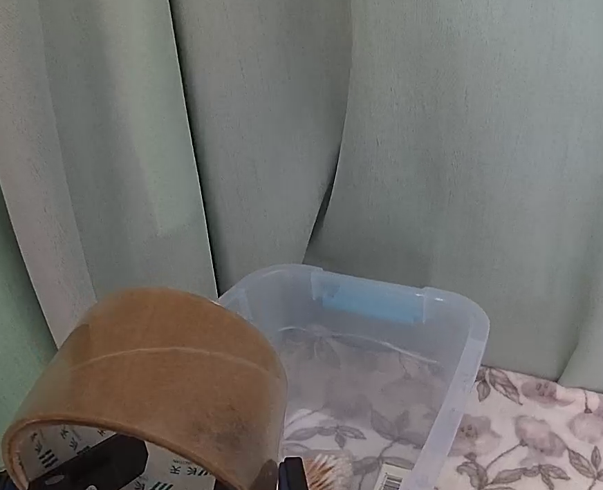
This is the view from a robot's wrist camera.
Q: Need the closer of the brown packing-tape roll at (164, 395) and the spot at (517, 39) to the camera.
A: The brown packing-tape roll at (164, 395).
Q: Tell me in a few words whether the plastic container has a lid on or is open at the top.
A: Open at the top.
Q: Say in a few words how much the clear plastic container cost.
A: Can't tell from the photo.
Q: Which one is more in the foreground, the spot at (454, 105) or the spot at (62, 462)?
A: The spot at (62, 462).
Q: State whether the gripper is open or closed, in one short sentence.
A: The gripper's jaws aren't shown clearly enough to tell whether it is open or closed.
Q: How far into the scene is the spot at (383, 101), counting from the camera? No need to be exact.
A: Around 32 cm.
